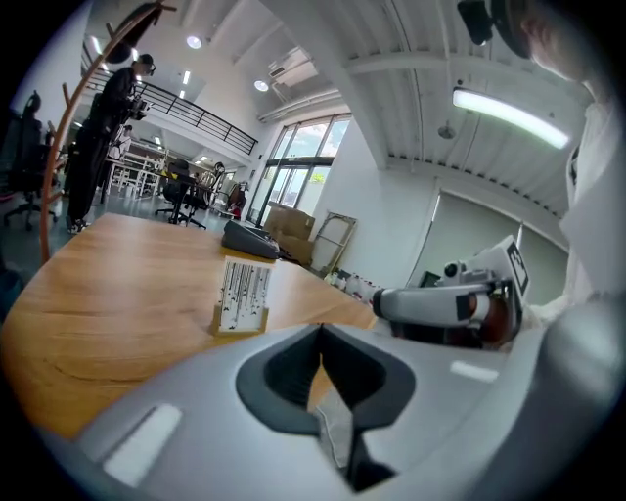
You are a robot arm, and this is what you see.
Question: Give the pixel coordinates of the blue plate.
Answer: Not in this picture.

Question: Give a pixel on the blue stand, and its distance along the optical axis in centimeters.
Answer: Not in the image.

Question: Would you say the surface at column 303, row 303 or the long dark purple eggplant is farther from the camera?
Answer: No long dark purple eggplant visible.

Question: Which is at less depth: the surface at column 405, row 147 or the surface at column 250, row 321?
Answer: surface at column 250, row 321

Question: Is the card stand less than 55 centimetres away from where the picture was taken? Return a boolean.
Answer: True

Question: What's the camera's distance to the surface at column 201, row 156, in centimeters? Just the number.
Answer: 411

